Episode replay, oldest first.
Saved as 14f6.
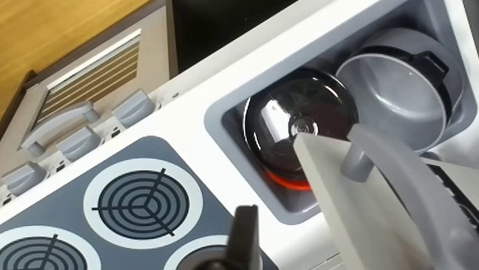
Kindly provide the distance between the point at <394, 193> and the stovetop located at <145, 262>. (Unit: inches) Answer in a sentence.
The 3D distance between the point at <394, 193> and the stovetop located at <145, 262> comes to 16.0 inches.
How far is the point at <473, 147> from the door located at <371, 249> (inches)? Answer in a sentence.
The vector from the point at <473, 147> to the door located at <371, 249> has a length of 18.0 inches.
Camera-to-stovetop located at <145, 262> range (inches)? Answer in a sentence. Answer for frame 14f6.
The stovetop located at <145, 262> is at a depth of 21.9 inches.
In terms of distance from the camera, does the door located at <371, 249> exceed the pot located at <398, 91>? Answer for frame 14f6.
No
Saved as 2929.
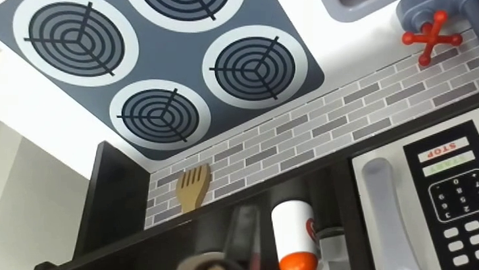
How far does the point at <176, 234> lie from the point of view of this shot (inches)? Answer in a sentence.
The camera sees the point at <176, 234> at a depth of 15.9 inches.
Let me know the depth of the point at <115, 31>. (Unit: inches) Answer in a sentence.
Measured from the camera, the point at <115, 31> is 20.2 inches away.
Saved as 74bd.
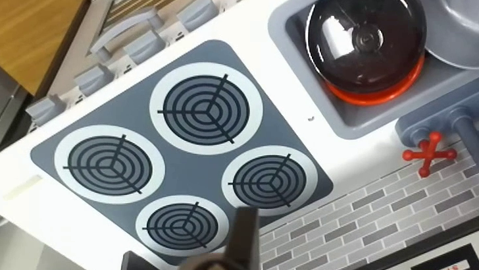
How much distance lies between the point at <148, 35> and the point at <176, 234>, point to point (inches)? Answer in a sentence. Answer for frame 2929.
The estimated distance from the point at <176, 234> to the point at <148, 35> is 8.6 inches.
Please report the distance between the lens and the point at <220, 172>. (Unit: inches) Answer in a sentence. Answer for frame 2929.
The distance from the camera to the point at <220, 172> is 23.8 inches.
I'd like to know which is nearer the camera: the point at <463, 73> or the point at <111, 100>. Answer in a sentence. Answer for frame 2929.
Looking at the point at <463, 73> and the point at <111, 100>, what sits nearer the lens is the point at <463, 73>.
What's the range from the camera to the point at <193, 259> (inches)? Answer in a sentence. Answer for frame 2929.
The distance from the camera to the point at <193, 259> comes out to 17.0 inches.
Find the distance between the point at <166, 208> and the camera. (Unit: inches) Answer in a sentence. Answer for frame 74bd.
Measured from the camera, the point at <166, 208> is 24.0 inches away.
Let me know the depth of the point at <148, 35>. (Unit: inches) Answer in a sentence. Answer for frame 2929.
From the lens, the point at <148, 35> is about 20.4 inches away.
